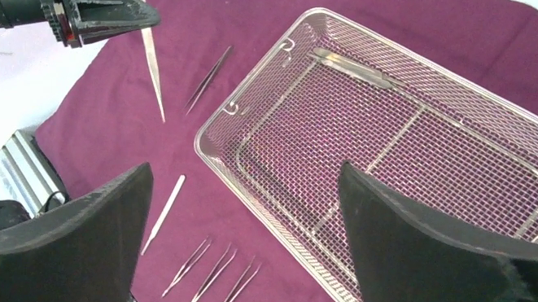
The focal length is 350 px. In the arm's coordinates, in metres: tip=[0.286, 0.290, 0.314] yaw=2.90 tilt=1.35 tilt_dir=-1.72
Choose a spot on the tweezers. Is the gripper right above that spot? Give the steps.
Tweezers: at (200, 250)
Going straight down, the gripper lands at: (346, 248)
Gap right in the image ≈ -0.190 m
Gap up in the image ≈ 0.006 m
Image right, in the arm's axes = (cos(yaw), sin(yaw)) = (cos(2.90), sin(2.90)) = (-0.971, 0.239)
Image up, in the arm's axes = (-sin(yaw), cos(yaw)) = (-0.239, -0.971)
Move = gap right · image right + gap up · image up = -0.190 · (-0.971, 0.239) + 0.006 · (-0.239, -0.971) = (0.183, -0.051) m
Goal = tip + move = (0.286, 0.290) + (0.183, -0.051) = (0.469, 0.239) m
Length of the move = √(0.183² + (-0.051)²) = 0.190 m
Lined up (within 0.02 m)? 0.190 ≥ 0.02, so no
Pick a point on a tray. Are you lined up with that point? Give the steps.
Tray: at (474, 156)
Going straight down, the gripper lands at: (346, 248)
Gap right in the image ≈ 0.148 m
Gap up in the image ≈ 0.088 m
Image right, in the arm's axes = (cos(yaw), sin(yaw)) = (cos(2.90), sin(2.90)) = (-0.971, 0.239)
Image up, in the arm's axes = (-sin(yaw), cos(yaw)) = (-0.239, -0.971)
Move = gap right · image right + gap up · image up = 0.148 · (-0.971, 0.239) + 0.088 · (-0.239, -0.971) = (-0.165, -0.050) m
Goal = tip + move = (0.286, 0.290) + (-0.165, -0.050) = (0.121, 0.240) m
Length of the move = √((-0.165)² + (-0.050)²) = 0.172 m
Lined up (within 0.02 m)? 0.172 ≥ 0.02, so no
